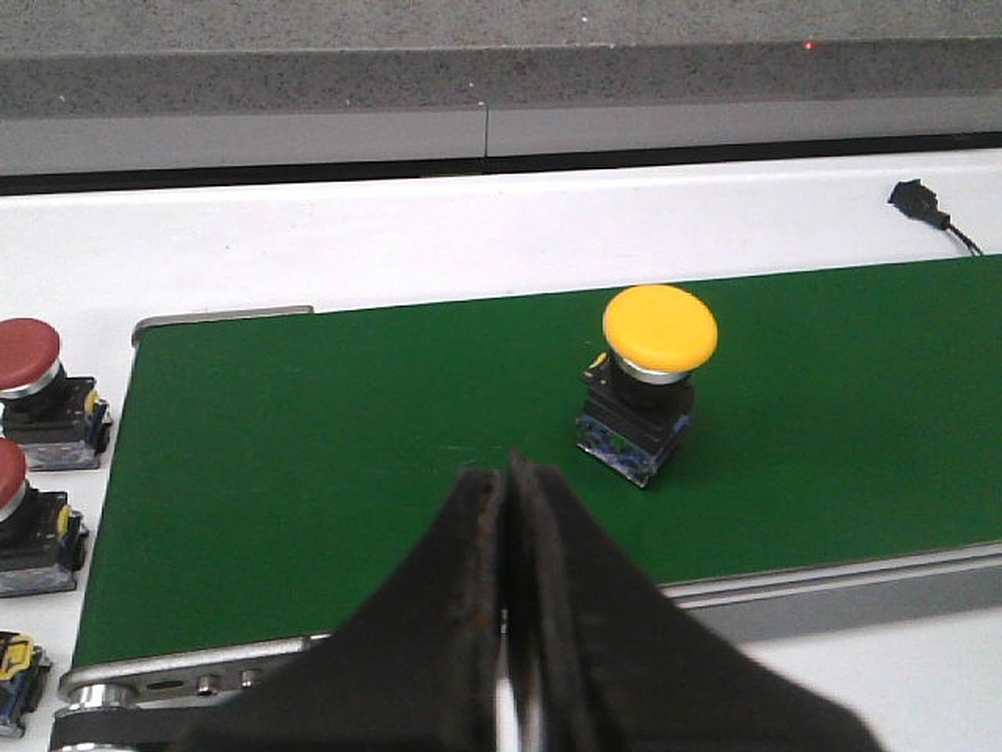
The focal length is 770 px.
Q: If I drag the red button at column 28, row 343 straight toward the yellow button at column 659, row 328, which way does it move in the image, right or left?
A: right
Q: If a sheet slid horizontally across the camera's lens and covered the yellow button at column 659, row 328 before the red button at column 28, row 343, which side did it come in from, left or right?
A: right
